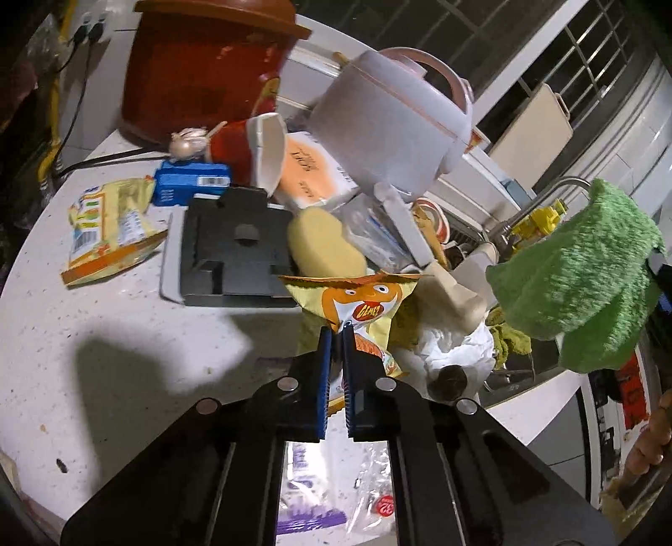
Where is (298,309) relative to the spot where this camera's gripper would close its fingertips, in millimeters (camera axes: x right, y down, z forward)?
(-33, -4, 88)

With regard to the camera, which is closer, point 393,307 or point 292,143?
point 393,307

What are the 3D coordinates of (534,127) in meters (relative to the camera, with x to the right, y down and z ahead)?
(0.633, -0.467, 0.546)

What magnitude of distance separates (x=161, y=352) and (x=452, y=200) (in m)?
0.680

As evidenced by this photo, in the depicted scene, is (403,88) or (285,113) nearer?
(403,88)

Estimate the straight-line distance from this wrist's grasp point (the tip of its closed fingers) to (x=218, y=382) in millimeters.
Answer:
92

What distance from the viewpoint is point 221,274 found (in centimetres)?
17.2

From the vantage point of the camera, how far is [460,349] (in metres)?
0.271

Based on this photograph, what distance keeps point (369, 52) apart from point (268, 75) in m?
0.132

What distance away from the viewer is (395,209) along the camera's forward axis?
260 millimetres

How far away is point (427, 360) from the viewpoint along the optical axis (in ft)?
0.837

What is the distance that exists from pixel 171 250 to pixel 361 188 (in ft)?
0.748

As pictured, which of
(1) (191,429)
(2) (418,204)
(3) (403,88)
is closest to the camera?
(1) (191,429)

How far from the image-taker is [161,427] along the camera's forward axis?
113 millimetres

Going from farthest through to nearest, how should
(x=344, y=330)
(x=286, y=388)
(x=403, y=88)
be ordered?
(x=403, y=88)
(x=344, y=330)
(x=286, y=388)

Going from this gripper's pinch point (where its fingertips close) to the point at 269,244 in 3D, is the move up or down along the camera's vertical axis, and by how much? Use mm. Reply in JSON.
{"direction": "up", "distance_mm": 58}

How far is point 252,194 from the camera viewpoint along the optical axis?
209mm

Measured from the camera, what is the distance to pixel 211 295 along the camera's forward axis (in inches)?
6.52

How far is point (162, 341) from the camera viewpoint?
14.5 cm

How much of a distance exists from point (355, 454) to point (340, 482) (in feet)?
0.088

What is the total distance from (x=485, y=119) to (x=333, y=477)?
92.8 centimetres

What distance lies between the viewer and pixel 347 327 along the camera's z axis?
0.118 m

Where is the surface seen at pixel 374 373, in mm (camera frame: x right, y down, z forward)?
(13, 35, 86)

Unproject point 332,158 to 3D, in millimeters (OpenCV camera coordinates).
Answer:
(-7, -139, 294)

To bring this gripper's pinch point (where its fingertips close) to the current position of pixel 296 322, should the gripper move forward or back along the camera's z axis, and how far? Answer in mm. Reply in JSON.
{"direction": "forward", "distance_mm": 80}

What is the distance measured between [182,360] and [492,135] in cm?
92.9

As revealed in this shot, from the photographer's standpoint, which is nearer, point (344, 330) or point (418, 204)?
point (344, 330)
